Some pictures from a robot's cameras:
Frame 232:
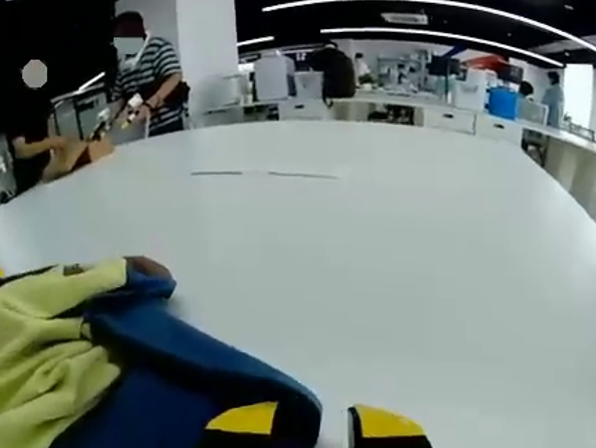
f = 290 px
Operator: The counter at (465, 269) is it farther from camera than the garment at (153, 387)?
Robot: yes
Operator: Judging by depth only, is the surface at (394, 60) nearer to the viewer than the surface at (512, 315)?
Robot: no
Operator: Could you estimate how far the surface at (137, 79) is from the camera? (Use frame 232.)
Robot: 54.2 inches
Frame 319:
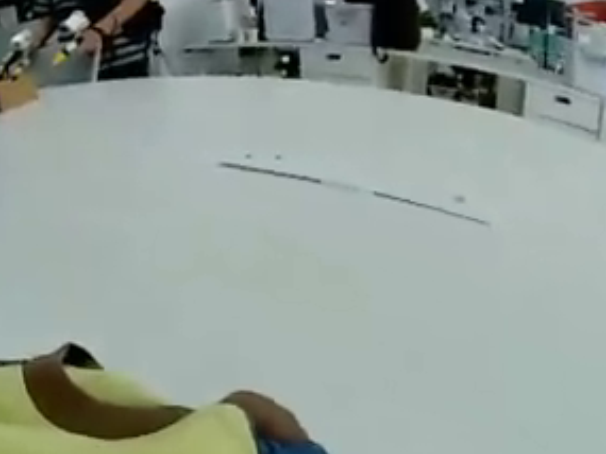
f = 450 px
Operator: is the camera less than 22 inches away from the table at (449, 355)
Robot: yes
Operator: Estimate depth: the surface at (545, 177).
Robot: 20.8 inches
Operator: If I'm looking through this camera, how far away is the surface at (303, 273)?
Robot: 12.1 inches
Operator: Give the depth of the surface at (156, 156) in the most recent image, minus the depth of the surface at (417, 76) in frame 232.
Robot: -174.3 inches
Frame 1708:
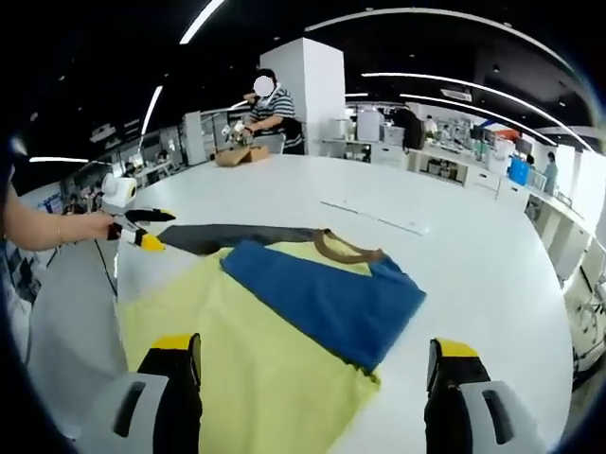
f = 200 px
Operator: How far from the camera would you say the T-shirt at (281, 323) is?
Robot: 9.6 inches
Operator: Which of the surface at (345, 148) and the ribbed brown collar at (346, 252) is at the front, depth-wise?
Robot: the ribbed brown collar at (346, 252)
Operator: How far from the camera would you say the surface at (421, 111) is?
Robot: 170.7 inches
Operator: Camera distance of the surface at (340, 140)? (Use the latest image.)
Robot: 94.8 inches
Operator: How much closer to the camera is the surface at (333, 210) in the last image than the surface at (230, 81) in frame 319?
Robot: 19.9 inches
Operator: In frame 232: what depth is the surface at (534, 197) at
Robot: 14.2 inches
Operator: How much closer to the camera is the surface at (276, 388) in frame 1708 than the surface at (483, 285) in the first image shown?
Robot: 1.4 inches
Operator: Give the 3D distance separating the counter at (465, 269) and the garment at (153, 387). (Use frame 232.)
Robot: 9.8 inches
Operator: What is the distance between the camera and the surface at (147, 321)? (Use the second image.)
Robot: 10.0 inches
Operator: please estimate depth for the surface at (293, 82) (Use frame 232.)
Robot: 91.9 inches
